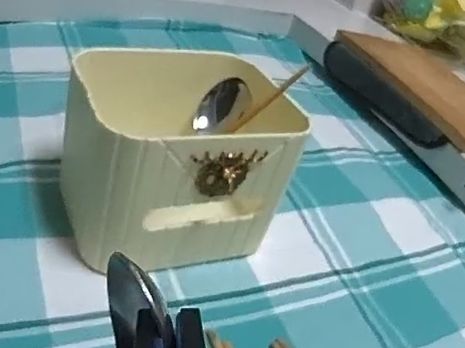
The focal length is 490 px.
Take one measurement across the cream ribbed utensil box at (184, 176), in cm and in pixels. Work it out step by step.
Physical span ≈ 17.8 cm
Edge pixels: (182, 264), (187, 50)
Span in pixels = √((187 − 182)² + (264 − 50)²) = 214 px
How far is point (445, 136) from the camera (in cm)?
54.4
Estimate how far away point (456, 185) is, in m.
0.534
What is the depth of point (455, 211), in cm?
53.1
